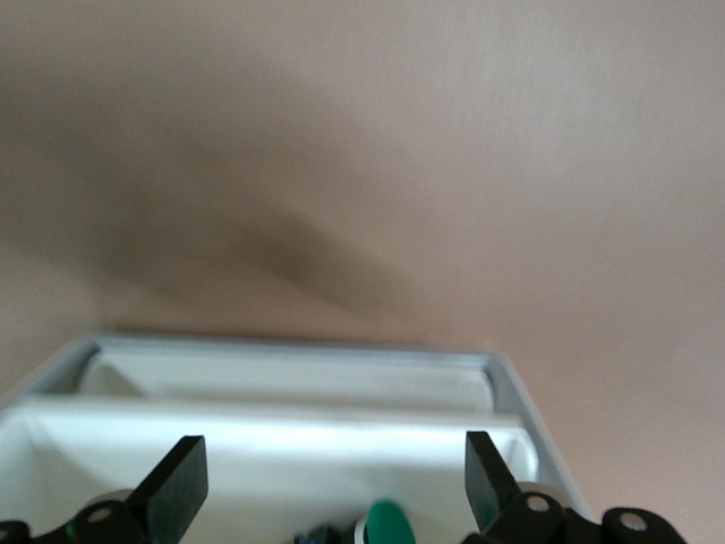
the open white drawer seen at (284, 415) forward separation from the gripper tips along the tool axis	0.05 meters
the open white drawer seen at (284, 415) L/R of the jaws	left
